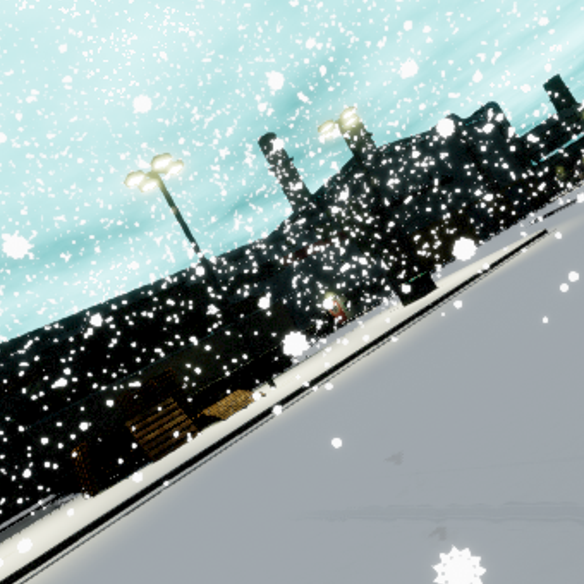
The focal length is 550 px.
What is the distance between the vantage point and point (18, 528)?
26073mm

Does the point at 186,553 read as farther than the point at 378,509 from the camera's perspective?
Yes

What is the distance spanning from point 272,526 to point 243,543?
1.26 feet

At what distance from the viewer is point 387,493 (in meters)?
5.26

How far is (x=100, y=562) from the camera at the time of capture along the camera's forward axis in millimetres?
9403

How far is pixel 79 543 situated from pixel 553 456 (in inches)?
449

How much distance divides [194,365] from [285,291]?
78.7 feet

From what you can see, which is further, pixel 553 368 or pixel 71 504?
pixel 71 504

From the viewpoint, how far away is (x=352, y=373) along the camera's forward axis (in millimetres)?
15445

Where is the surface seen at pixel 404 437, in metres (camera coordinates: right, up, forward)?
(1.43, -1.84, 6.81)

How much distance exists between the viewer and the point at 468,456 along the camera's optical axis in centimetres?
508

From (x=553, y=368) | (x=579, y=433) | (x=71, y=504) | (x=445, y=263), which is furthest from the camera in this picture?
(x=445, y=263)

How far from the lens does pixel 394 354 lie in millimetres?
14627

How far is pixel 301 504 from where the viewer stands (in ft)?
21.2

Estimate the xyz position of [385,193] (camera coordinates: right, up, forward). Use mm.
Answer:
(11036, 11344, 64185)

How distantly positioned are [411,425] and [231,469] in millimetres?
5288

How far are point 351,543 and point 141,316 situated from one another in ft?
99.2

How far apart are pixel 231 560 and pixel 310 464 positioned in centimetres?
243

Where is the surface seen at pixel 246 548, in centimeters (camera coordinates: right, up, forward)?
(-49, -284, 596)

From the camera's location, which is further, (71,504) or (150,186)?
(150,186)

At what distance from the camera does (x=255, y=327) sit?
31.7 meters

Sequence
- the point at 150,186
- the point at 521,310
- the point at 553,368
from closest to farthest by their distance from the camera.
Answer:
the point at 553,368 < the point at 521,310 < the point at 150,186

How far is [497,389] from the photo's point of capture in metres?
6.65
